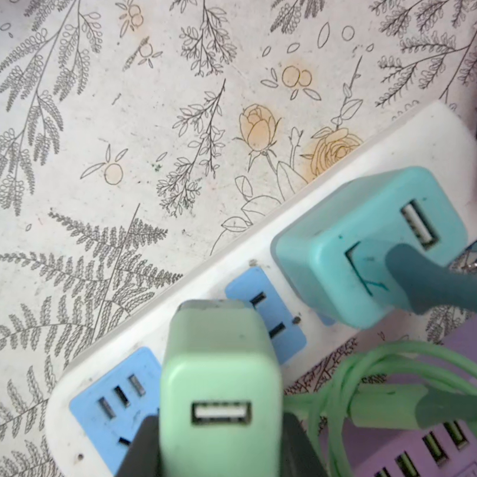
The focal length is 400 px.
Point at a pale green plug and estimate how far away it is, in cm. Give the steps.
Position in the image: (221, 376)
Edge pixels: (160, 436), (281, 436)
Size in the image = 281 - 160 = 121 px
True size ≈ 2.4 cm
Depth = focal length × true size / size in the image = 400 × 2.4 / 121 = 7.9 cm
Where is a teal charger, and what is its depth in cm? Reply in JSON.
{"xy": [386, 209], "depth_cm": 10.2}
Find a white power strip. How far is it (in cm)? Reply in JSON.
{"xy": [429, 141], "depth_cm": 15.0}
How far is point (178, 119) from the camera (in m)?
0.173
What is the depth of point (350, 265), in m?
0.102
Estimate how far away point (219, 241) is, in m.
0.173
